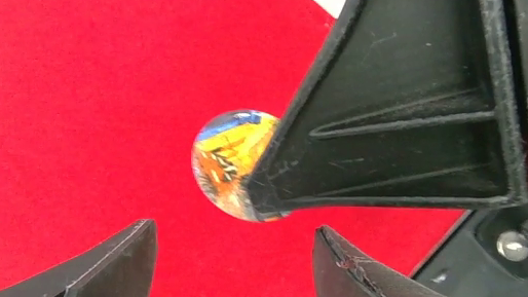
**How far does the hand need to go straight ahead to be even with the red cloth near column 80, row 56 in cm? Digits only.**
28.0

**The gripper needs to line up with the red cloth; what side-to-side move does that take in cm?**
left: 16.9

